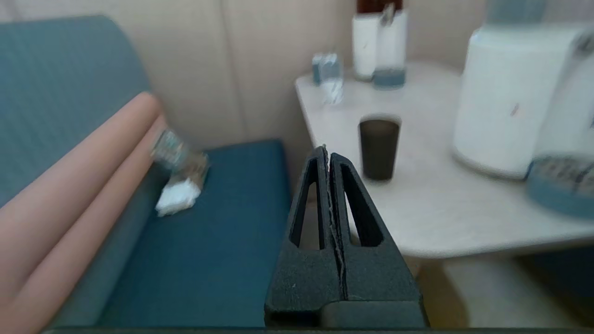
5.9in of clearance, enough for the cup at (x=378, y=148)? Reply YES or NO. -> YES
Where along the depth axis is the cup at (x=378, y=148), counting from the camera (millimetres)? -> 548mm
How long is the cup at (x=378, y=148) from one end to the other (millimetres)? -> 129mm
